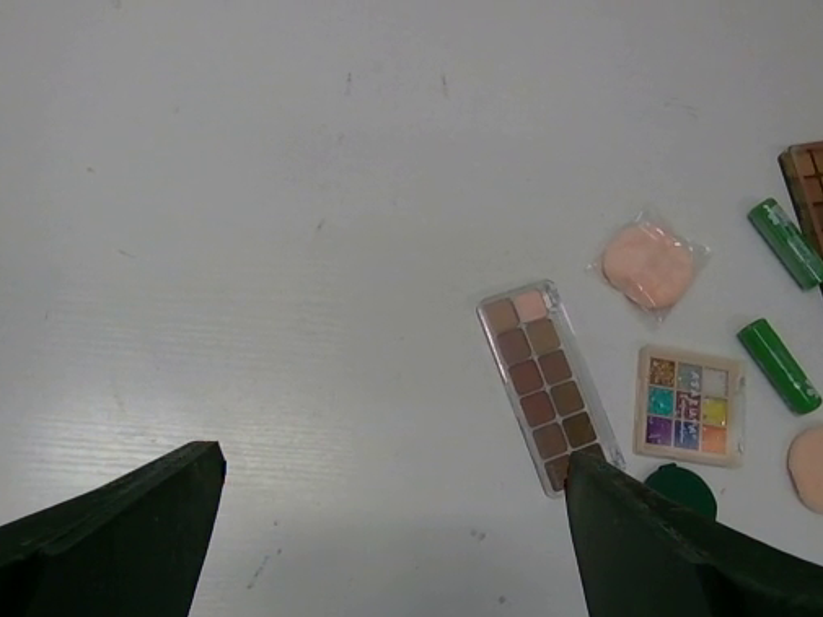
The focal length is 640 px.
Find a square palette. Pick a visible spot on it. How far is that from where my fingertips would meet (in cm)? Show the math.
Where the fingertips would meet: at (389, 461), depth ≈ 14.9 cm
Square palette: at (691, 406), depth ≈ 41.6 cm
Ahead = object depth - fingertip depth = 41.6 - 14.9 = 26.7 cm
Right of the fingertips ≈ 18.6 cm
Down from the fingertips ≈ -0.6 cm
Total distance = sqrt(ahead^2 + right^2 + down^2) = sqrt(26.7^2 + 18.6^2 + (-0.6)^2) = 32.5 cm
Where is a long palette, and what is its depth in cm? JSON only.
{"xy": [545, 389], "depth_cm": 40.1}
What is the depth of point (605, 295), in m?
0.420
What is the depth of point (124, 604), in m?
0.102
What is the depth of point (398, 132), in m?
0.418
